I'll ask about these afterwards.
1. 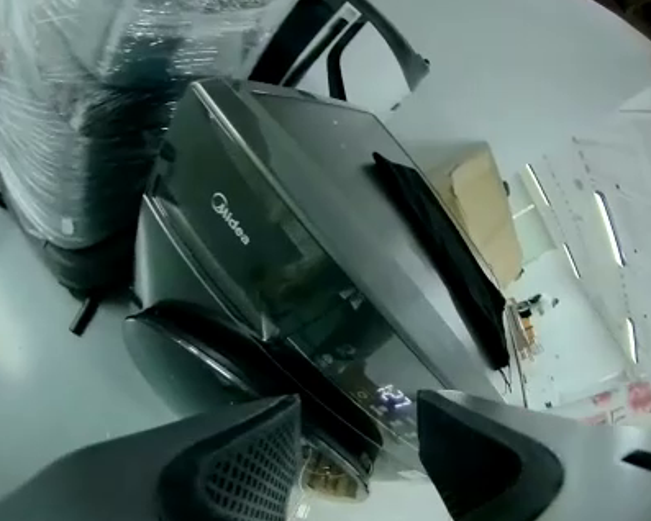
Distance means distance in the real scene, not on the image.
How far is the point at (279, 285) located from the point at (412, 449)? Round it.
10 in
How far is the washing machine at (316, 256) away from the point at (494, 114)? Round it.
59 in
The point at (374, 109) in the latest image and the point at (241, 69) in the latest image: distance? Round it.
23 in
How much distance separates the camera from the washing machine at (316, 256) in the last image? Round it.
7 in
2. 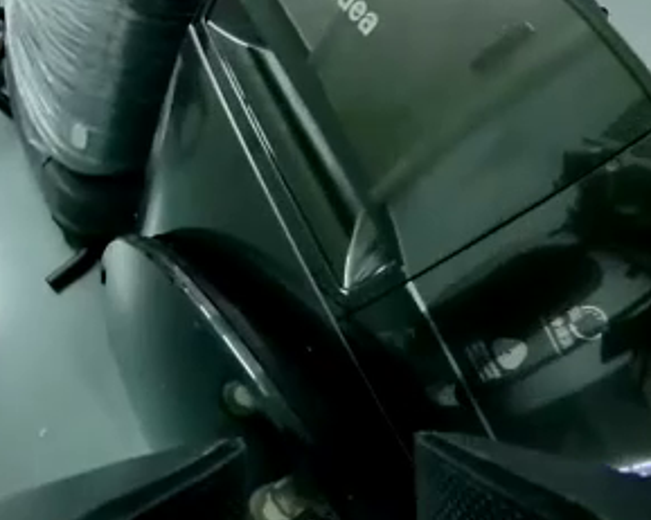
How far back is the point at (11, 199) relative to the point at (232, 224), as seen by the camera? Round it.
20 in
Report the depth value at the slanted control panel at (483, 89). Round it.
4 in
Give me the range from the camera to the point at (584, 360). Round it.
3 in
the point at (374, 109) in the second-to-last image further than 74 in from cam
No
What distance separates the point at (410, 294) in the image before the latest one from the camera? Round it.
8 in
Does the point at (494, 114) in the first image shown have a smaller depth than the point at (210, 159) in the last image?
No
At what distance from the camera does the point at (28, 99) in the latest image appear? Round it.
20 in
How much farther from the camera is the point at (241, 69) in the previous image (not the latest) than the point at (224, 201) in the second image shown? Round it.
13 in
